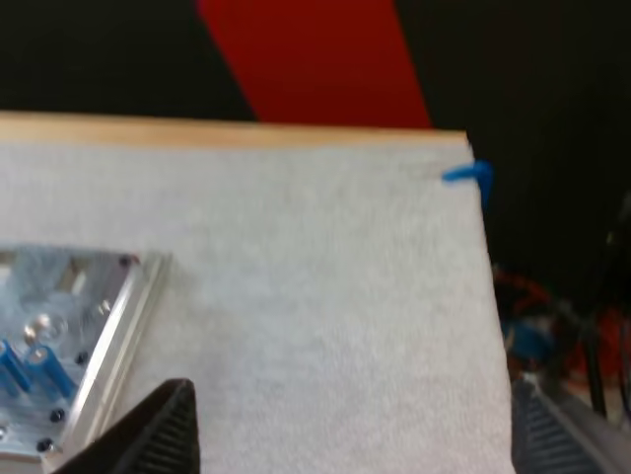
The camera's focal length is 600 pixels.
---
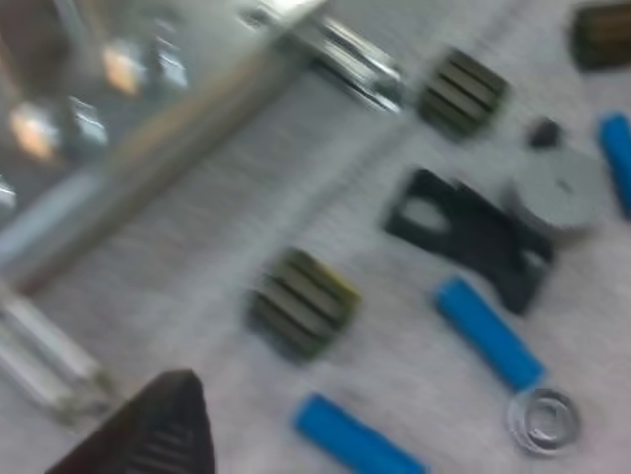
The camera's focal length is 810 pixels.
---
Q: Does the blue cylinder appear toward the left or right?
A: right
